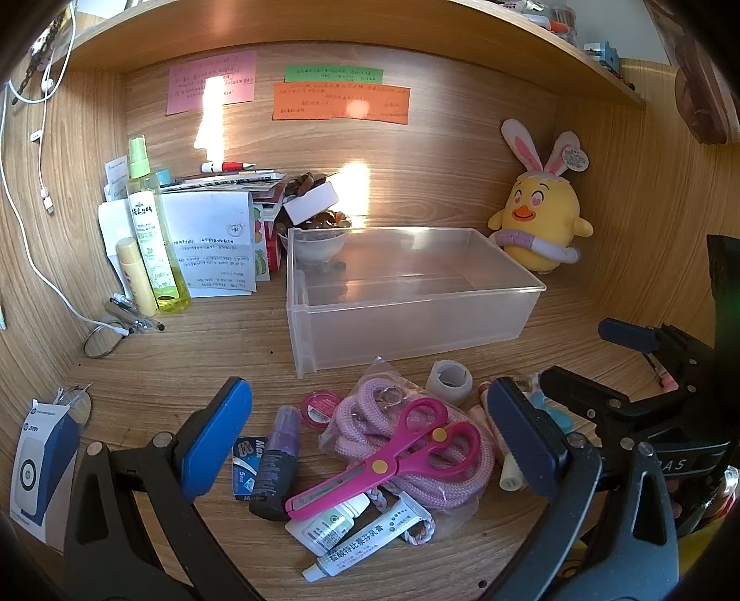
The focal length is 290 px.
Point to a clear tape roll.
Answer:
(447, 380)

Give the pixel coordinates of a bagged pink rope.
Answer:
(370, 416)

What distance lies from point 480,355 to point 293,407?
0.629 feet

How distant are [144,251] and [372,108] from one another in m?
0.37

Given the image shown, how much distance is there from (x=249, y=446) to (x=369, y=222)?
1.282 ft

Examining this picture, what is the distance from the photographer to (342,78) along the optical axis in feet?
1.06

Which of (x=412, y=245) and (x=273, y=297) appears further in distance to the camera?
(x=412, y=245)

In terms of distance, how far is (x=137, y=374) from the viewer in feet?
0.69

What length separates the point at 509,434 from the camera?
3.14 inches

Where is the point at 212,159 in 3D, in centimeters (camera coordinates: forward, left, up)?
(35.0, 24.2, 21.5)

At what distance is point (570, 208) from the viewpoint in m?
0.36

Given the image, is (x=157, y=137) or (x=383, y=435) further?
(x=157, y=137)

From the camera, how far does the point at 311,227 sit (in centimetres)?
37.6

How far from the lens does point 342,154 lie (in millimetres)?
398

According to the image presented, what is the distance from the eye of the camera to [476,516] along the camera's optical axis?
14.2cm

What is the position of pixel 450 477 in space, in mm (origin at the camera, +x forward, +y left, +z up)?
(147, -50, -111)

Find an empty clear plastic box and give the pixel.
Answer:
[416,319]

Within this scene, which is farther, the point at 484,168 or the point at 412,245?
the point at 484,168

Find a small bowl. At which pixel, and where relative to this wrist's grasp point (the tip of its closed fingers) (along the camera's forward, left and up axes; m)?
(318,245), offset (0.214, 0.063, 0.102)

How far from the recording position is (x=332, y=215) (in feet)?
1.32

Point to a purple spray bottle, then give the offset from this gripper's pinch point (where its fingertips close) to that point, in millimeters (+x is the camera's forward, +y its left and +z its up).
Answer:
(277, 463), offset (17, 57, -66)

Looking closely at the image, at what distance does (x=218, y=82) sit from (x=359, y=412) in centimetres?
46.4

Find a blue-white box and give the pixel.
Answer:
(41, 467)
